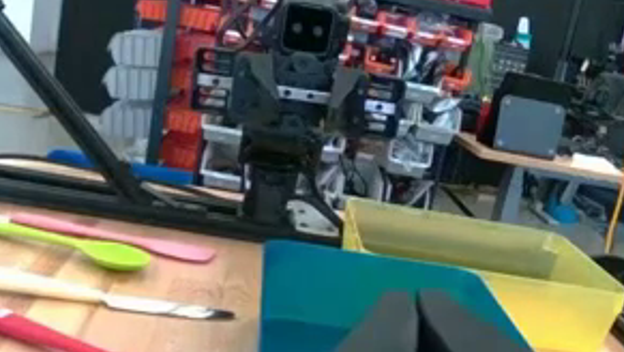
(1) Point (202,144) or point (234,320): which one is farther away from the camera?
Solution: Point (202,144)
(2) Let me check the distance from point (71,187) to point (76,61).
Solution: Approx. 3.158m
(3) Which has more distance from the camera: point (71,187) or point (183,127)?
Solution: Point (183,127)
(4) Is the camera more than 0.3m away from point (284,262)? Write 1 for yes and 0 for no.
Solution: 1
